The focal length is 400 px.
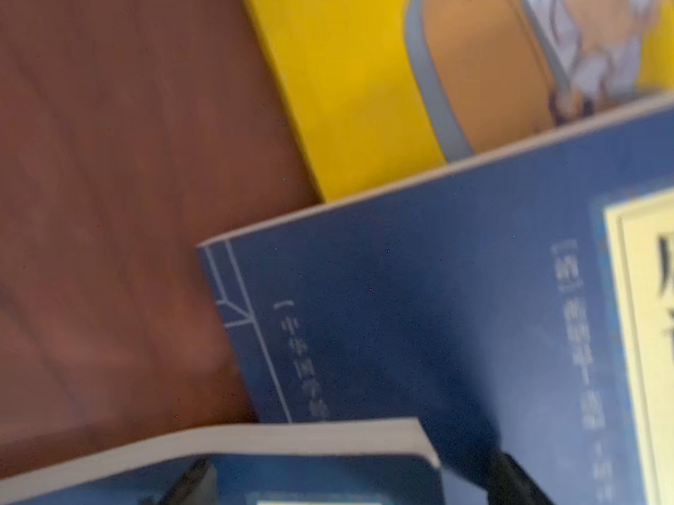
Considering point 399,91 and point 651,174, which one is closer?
point 651,174

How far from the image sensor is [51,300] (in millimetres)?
98

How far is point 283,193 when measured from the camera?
0.337 feet

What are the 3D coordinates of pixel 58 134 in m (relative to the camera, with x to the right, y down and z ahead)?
(-0.062, -0.025, 0.092)

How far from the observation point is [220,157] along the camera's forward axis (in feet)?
0.324

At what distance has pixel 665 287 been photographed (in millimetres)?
78

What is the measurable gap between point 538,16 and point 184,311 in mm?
109

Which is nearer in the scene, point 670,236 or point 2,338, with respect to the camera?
point 670,236

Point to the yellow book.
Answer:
(349, 23)

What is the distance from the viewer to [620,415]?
8.6 centimetres

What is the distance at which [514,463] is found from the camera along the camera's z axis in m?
0.086

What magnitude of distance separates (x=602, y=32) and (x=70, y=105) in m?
0.124

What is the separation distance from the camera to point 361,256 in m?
0.088

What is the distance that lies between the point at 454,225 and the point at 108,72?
0.270 ft

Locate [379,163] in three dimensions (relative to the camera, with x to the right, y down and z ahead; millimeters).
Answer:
(10, -20, 98)

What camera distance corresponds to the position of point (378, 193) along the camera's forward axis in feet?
0.276

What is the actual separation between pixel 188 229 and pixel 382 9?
0.067m

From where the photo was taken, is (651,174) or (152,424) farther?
(152,424)
